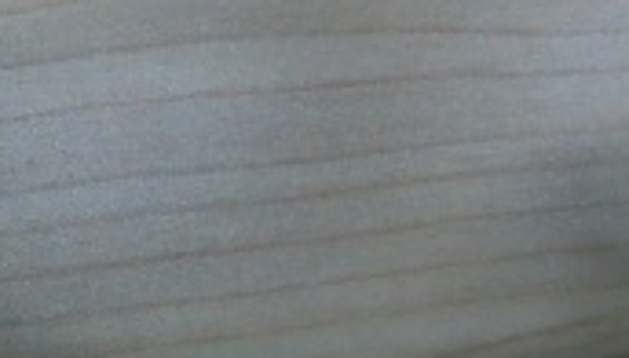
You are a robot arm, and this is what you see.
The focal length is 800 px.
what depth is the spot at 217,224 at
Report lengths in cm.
10.0 centimetres

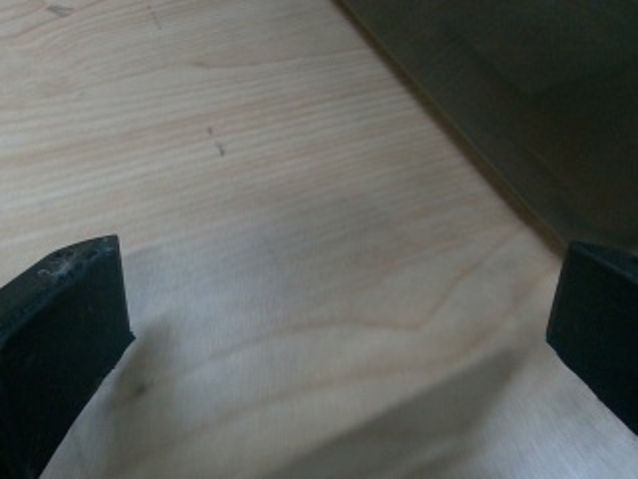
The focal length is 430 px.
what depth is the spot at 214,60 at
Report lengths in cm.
15.0 centimetres

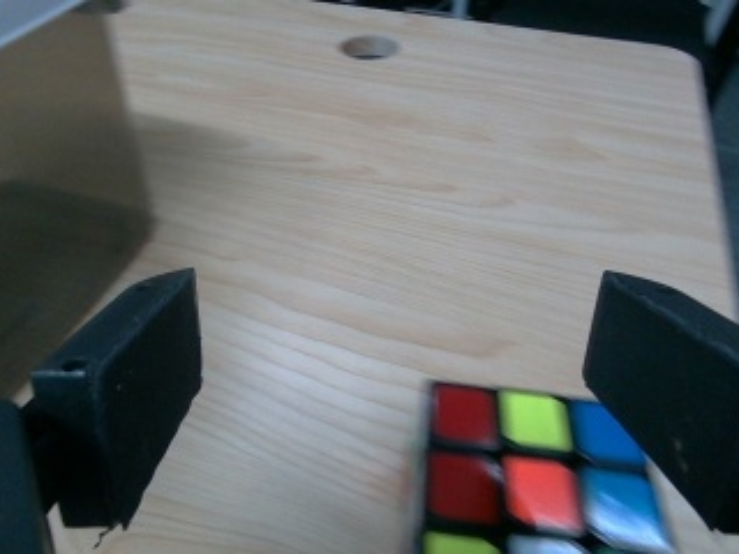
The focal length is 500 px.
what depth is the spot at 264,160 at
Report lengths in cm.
30.5 centimetres

